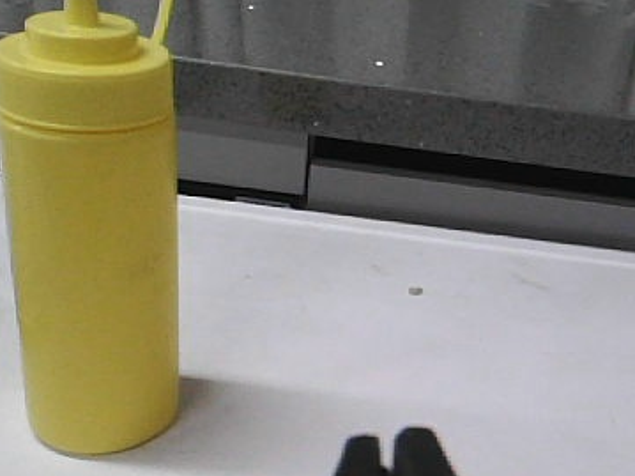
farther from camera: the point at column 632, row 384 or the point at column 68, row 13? the point at column 632, row 384
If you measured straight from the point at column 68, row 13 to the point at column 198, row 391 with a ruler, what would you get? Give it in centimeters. about 17.9cm
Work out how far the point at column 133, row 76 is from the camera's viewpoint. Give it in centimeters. about 30.7cm
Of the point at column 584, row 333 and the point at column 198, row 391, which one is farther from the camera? the point at column 584, row 333
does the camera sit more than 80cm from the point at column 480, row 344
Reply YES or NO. NO
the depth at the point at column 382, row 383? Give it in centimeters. about 42.5cm
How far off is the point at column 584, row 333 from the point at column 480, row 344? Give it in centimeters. about 6.4cm
